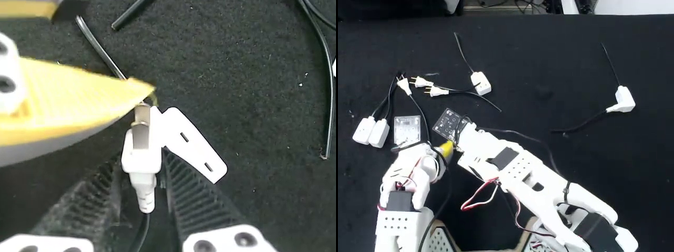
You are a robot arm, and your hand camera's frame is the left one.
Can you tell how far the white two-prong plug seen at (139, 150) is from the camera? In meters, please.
0.105 meters.
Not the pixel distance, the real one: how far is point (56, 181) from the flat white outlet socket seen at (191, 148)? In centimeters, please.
Roughly 8.2 centimeters in a straight line.
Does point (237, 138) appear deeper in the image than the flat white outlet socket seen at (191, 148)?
Yes.
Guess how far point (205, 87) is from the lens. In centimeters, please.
The camera is 17.3 centimeters from point (205, 87).
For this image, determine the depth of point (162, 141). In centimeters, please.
14.8 centimeters.
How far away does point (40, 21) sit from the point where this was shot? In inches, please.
Maybe 6.3 inches.
